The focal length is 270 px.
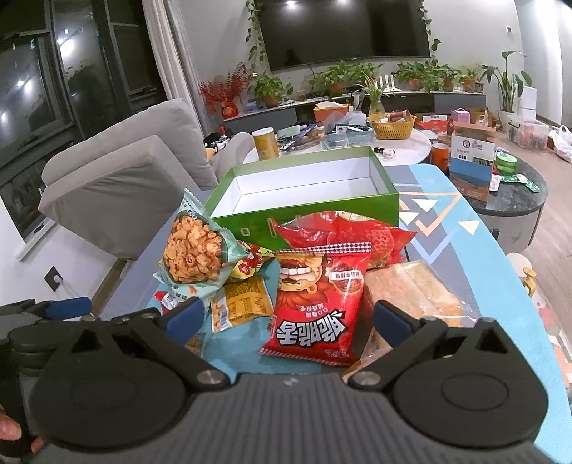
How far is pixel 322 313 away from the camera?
223 mm

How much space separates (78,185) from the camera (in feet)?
1.782

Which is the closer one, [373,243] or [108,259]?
[373,243]

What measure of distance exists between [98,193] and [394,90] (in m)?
2.495

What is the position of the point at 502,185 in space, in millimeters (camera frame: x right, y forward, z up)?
(753, 701, 183)

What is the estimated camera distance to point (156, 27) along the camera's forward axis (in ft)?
5.113

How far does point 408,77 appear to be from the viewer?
79.05 inches

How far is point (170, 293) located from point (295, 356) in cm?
15.4

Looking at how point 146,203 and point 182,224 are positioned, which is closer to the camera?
point 182,224

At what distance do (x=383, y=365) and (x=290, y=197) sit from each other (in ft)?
1.497

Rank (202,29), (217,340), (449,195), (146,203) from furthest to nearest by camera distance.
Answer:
(202,29), (146,203), (449,195), (217,340)

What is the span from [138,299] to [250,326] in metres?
0.201

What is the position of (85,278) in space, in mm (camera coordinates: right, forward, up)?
(-1039, 1049, -213)

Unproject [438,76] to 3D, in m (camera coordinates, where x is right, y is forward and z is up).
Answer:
(1.434, 1.917, 1.543)

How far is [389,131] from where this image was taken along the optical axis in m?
0.923

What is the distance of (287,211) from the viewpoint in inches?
13.24

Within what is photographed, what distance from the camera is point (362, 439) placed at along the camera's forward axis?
3.6cm

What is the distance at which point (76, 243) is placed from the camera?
1.016m

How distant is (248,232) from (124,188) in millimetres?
445

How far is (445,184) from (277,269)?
0.347m

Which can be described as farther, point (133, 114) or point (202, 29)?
point (202, 29)

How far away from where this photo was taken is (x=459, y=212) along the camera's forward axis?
1.155ft

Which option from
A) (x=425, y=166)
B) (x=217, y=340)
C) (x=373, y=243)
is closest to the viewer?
(x=373, y=243)
